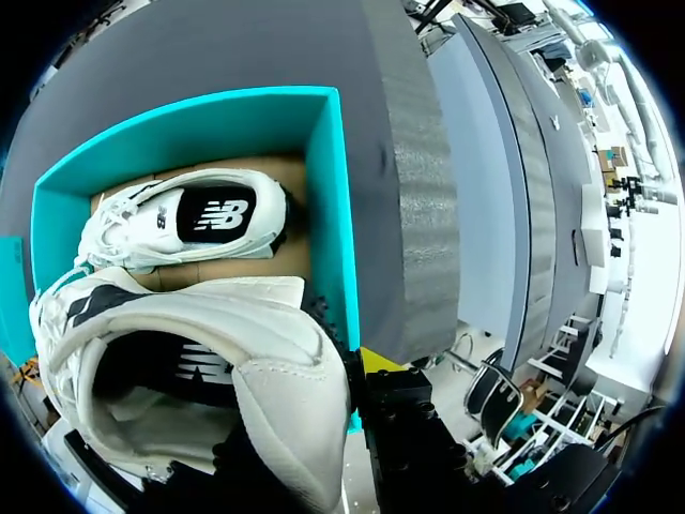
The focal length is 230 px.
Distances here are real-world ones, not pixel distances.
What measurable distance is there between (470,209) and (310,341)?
0.736 metres

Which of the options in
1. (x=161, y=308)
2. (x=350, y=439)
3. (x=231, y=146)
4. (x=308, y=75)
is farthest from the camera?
(x=350, y=439)

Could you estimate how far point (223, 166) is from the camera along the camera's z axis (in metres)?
0.234

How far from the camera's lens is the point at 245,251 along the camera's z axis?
0.584ft

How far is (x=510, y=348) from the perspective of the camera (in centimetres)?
51.0

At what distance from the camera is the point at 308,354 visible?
0.074 metres

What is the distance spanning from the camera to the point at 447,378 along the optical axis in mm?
1433

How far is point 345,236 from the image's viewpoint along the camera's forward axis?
0.493 feet

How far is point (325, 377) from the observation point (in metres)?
0.071

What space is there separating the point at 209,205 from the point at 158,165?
0.104m

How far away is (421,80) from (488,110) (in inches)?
14.03

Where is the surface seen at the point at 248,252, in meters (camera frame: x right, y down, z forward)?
(-0.079, -0.009, 0.183)

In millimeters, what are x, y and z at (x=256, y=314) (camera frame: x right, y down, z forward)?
(-32, 19, 79)

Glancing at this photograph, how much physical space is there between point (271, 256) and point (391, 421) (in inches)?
8.77

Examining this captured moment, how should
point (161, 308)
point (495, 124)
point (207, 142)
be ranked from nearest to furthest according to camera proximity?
1. point (161, 308)
2. point (207, 142)
3. point (495, 124)

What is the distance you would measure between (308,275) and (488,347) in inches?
61.51

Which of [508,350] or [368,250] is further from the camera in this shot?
[508,350]

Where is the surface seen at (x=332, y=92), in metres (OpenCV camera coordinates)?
(-0.006, -0.127, 0.134)

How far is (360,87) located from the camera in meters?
0.274

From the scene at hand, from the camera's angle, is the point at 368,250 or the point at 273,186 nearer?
the point at 273,186

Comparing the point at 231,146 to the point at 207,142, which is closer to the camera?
the point at 207,142

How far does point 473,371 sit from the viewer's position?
91.5cm

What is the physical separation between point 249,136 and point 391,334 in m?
0.324
